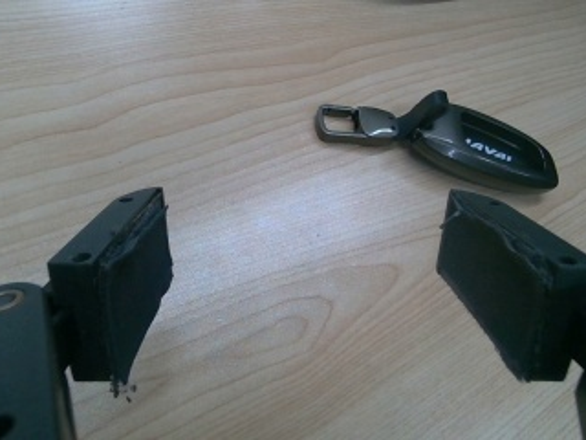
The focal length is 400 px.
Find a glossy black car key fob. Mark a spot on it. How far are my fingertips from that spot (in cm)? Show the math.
Where the fingertips would meet: pixel (297, 202), depth ≈ 10.8 cm
Glossy black car key fob: pixel (464, 142), depth ≈ 20.0 cm
Forward = object depth − fingertip depth = 20.0 − 10.8 = 9.2 cm
Right of the fingertips ≈ 8.8 cm
Down from the fingertips ≈ -3.5 cm
Total distance = √(forward² + right² + down²) = √(9.2² + 8.8² + (-3.5)²) = 13.2 cm
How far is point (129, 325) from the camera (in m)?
0.083
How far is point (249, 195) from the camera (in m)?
0.172
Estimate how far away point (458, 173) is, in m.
0.206
